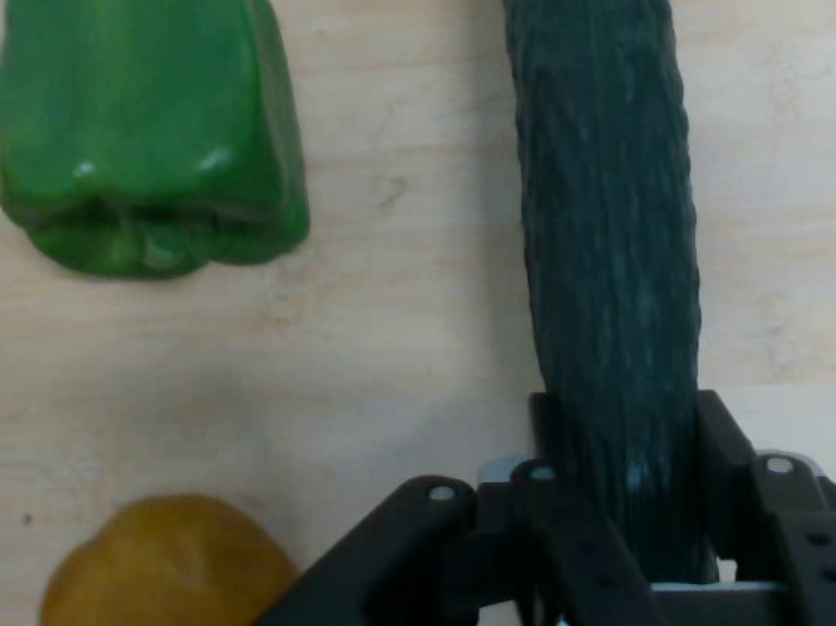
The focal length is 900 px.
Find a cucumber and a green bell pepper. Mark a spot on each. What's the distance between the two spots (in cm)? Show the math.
Cucumber: at (607, 268), depth: about 17.8 cm
Green bell pepper: at (147, 120), depth: about 18.9 cm
Difference in the image plane: about 9.9 cm
Depth difference = 18.9 - 17.8 = 1.1 cm
Distance = sqrt(difference in the image plane^2 + depth difference^2) = sqrt(9.9^2 + 1.1^2) = 10.0 cm
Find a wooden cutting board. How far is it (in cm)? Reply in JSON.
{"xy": [406, 310], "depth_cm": 23.6}
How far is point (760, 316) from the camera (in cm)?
23.1
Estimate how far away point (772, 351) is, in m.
0.23
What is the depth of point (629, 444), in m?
0.17
